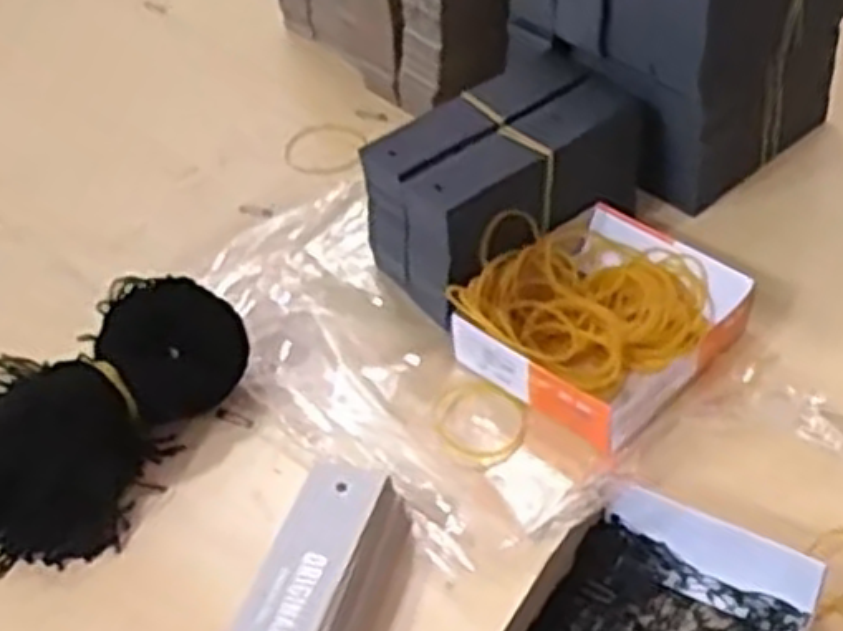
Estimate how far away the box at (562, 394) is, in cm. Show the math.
Opposite edges: (457, 307), (645, 430)
Real size ≈ 10.6 cm
Size in pixels = √((645 − 457)² + (430 − 307)²) = 225 px
Focal length ≈ 1100 px
Distance from the camera = focal length × real size / size in pixels = 1100 × 10.6 / 225 = 51.8 cm
